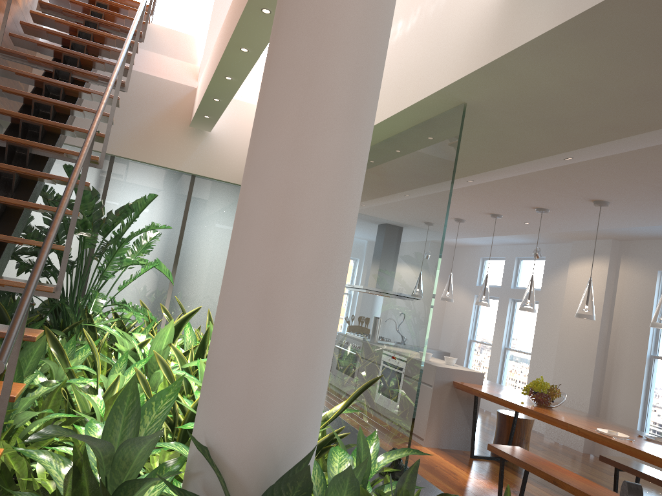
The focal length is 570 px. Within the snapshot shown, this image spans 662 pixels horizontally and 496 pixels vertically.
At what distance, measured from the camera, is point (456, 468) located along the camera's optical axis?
5.27 metres

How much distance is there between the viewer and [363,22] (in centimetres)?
147

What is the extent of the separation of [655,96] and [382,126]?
1297 millimetres

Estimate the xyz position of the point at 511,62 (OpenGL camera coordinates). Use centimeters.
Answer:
(64, 66, -203)

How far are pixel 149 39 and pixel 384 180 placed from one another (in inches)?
143

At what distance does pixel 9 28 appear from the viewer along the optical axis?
408cm

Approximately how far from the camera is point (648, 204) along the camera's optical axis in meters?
4.61

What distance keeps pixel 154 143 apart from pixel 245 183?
13.9 feet

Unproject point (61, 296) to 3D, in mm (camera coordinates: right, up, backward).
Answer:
(-1871, -335, -3984)

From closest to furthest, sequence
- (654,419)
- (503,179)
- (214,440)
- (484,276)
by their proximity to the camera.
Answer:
(214,440) → (503,179) → (654,419) → (484,276)

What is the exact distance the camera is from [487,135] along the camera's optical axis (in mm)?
2847

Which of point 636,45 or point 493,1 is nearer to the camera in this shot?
point 636,45

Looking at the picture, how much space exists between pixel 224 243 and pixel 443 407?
2823 millimetres

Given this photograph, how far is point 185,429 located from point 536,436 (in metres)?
6.53

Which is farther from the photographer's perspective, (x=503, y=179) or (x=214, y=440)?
(x=503, y=179)

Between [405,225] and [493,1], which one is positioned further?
[405,225]

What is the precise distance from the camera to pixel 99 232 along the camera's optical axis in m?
4.32

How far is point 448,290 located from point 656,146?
11.9 ft

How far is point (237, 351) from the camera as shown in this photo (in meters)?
1.39

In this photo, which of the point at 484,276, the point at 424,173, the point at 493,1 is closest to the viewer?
the point at 493,1

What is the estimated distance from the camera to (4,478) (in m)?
1.94

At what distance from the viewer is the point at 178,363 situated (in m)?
3.26

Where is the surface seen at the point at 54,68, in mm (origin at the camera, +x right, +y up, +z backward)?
(-1787, 1164, -3707)
